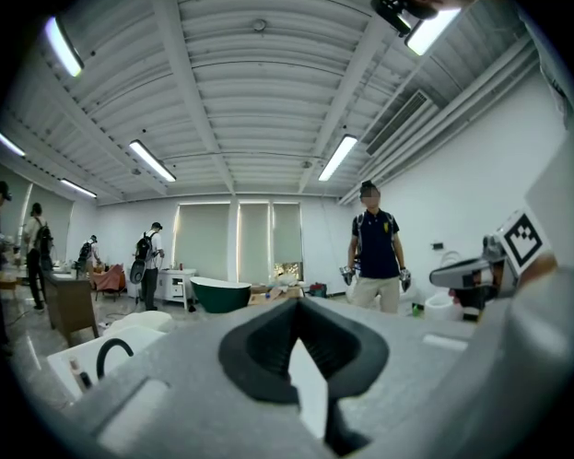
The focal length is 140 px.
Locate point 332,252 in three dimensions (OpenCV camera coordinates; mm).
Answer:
(1146, 577, 3402)

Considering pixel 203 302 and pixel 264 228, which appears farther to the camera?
pixel 264 228

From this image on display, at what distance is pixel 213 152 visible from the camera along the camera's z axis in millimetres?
1817

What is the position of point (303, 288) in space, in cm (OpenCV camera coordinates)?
(39.2, 140.5, 316.5)

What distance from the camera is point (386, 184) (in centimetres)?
236.4

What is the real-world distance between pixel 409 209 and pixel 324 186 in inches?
77.77

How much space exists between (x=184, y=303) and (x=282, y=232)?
2.663 meters

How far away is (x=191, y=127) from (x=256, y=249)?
8.682 feet

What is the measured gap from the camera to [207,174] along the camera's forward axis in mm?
2636

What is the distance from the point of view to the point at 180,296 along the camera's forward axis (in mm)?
2294

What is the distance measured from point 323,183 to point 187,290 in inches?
151.80

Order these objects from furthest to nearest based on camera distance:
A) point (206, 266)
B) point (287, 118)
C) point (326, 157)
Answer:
1. point (206, 266)
2. point (326, 157)
3. point (287, 118)

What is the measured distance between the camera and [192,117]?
1.160 metres

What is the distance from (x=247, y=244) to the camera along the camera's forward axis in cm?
321.1

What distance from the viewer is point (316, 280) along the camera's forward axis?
3.242 m

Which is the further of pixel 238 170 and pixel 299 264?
pixel 299 264

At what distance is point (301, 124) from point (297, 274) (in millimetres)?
3035

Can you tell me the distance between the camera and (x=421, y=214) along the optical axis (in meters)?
1.647

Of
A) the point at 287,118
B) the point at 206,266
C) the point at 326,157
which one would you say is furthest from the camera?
the point at 206,266

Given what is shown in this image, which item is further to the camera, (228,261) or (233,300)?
(228,261)

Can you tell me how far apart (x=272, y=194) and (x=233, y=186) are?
96.5 cm

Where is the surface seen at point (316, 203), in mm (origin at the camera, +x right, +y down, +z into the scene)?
(786, -704, 3623)

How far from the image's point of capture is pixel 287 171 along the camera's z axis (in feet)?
9.090
